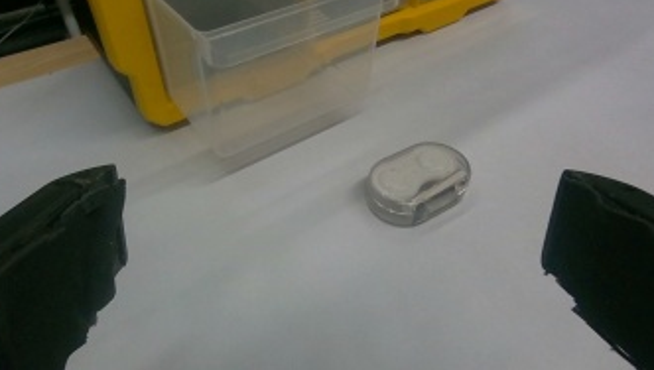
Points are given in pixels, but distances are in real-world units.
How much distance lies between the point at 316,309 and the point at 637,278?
0.155 m

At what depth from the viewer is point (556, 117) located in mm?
323

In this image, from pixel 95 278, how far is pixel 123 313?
14.8 centimetres

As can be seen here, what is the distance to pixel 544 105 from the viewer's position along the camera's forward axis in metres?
0.333

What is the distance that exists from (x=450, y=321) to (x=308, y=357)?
0.229 feet

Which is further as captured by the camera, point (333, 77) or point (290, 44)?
point (333, 77)

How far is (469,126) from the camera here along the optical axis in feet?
1.021

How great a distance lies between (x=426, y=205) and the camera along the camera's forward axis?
0.792ft

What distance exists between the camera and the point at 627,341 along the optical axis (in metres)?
0.076

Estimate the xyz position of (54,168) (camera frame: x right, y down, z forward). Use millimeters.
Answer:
(-178, -11, 265)

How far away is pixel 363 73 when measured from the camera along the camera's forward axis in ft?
0.895

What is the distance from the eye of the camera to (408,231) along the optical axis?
24.6 centimetres

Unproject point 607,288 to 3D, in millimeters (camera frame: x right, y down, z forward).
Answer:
(48, 18, 78)

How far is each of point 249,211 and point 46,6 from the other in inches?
67.20

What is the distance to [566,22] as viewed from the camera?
42.4 centimetres

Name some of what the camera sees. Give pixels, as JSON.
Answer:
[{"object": "small clear oval case", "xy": [416, 185]}]

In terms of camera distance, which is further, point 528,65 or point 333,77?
point 528,65

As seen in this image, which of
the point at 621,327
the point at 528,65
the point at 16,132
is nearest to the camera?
the point at 621,327
